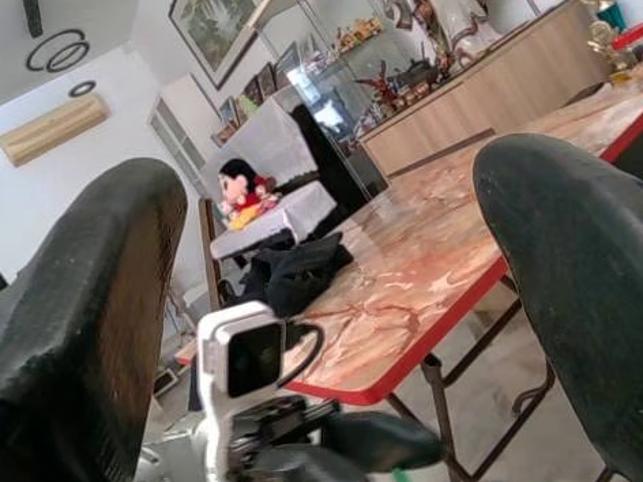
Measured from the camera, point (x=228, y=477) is 0.31 metres away.
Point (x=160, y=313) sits 0.08 metres from the camera.
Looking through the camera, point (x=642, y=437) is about 0.07 metres away.
